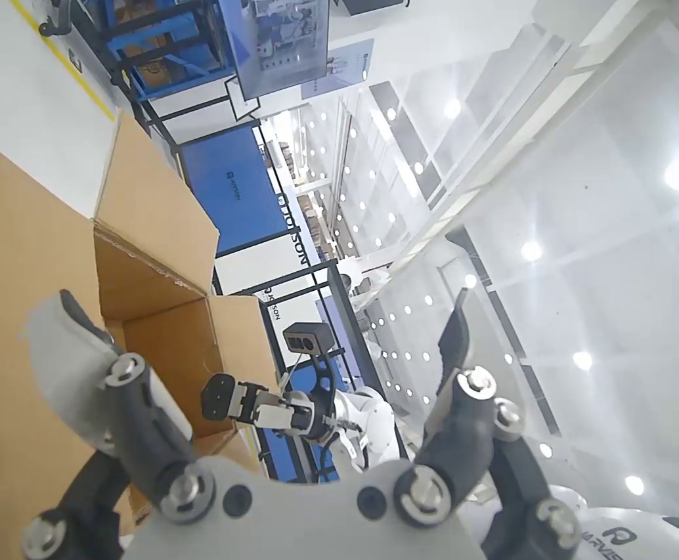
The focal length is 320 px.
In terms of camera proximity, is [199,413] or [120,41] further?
[120,41]

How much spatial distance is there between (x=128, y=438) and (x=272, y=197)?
11.707 ft

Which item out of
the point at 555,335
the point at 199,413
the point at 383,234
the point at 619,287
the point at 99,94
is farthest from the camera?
the point at 383,234

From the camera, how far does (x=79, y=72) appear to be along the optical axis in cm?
180.1

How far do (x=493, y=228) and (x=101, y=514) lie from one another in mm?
6017

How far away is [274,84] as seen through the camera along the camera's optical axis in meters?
2.720

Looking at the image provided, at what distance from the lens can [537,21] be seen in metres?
3.542

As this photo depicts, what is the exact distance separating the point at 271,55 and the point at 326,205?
394.2 cm

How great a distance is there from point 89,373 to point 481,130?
5.371m

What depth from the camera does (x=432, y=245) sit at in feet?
21.784

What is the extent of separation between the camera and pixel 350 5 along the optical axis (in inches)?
115.82

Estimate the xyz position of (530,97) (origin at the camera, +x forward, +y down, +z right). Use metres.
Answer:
(4.075, -2.309, 2.426)

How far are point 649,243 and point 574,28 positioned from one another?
8.321 feet

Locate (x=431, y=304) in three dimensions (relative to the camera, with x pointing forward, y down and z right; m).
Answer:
(6.945, 0.519, 1.963)

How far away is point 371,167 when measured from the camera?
627.7 cm

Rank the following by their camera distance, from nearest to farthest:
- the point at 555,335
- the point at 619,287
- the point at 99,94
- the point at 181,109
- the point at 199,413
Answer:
the point at 199,413 < the point at 99,94 < the point at 181,109 < the point at 619,287 < the point at 555,335

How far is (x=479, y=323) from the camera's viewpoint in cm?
11.1

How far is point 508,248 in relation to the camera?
5287mm

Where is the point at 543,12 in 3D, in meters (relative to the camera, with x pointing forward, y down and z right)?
(3.466, -2.983, 2.288)

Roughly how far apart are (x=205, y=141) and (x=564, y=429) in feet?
21.652

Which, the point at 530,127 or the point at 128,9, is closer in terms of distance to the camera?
the point at 128,9

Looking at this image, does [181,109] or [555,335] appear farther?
[555,335]

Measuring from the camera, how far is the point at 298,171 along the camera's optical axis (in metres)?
5.905
